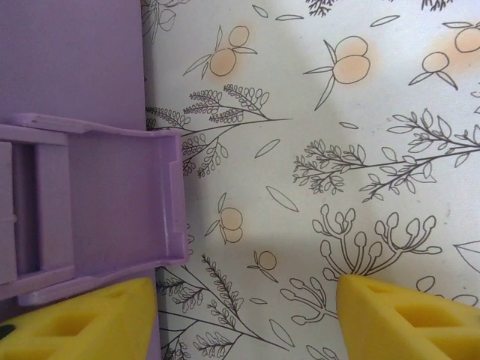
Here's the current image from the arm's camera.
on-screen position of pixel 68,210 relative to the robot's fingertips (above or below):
above
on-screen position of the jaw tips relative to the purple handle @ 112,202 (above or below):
below
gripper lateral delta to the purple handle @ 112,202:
left: 4 cm
